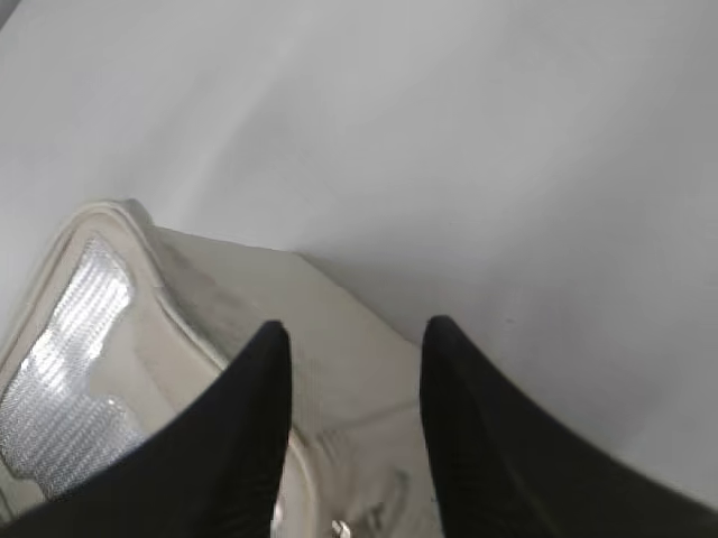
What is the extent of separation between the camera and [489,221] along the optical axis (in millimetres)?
298

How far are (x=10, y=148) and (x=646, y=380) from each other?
0.578 meters

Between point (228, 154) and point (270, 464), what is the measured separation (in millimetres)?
329

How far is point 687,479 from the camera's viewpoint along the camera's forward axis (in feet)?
0.781

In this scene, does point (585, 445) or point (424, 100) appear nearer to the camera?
point (585, 445)

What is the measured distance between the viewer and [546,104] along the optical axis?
0.294 metres

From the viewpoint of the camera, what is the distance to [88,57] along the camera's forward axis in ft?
1.649

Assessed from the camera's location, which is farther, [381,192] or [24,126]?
[24,126]

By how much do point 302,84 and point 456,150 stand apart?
0.127 m

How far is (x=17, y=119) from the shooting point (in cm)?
54.6

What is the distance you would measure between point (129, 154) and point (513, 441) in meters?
0.446

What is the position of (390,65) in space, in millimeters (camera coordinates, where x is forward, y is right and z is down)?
(344, 18, -114)

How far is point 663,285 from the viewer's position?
25.4cm

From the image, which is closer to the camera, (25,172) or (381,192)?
(381,192)

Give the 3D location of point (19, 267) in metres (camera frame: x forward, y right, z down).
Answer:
(0.503, -0.310, 0.017)

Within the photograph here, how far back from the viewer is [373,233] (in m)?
0.330

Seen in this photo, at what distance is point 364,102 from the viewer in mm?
349
